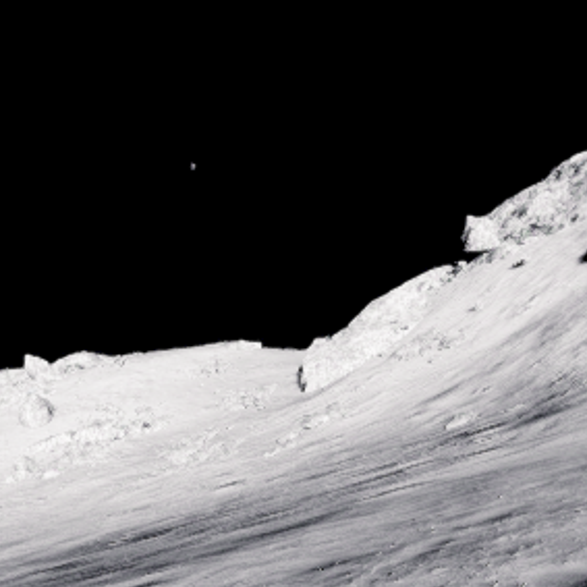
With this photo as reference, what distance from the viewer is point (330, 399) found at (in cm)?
4328

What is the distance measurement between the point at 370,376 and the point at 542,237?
1745 centimetres

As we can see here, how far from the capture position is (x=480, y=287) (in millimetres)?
49871

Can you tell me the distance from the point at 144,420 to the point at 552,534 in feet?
145

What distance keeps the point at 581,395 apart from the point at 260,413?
24874mm

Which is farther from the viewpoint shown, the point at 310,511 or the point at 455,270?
the point at 455,270

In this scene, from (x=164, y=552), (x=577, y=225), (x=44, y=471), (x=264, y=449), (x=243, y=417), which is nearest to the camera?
(x=164, y=552)

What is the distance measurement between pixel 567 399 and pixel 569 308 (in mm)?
12928

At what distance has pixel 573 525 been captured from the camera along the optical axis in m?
7.63

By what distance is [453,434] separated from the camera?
26338mm

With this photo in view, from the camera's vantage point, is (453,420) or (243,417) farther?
(243,417)

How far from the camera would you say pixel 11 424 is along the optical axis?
5343cm

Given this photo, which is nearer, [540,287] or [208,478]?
[208,478]

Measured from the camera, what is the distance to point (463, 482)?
1503cm

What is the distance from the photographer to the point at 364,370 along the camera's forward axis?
4678 cm

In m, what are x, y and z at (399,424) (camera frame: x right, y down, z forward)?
(5.00, 6.59, 32.70)

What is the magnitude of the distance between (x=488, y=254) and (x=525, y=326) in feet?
55.8

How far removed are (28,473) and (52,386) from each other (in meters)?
18.8

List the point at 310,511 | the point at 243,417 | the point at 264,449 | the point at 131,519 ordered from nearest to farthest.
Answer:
the point at 310,511 < the point at 131,519 < the point at 264,449 < the point at 243,417

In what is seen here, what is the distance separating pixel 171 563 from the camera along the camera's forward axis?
13.5 meters

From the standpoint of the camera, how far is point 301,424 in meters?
39.9

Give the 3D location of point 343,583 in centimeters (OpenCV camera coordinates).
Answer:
(59, 350, 763)

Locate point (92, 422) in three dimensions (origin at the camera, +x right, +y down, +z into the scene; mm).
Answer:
(-15807, 10216, 49465)
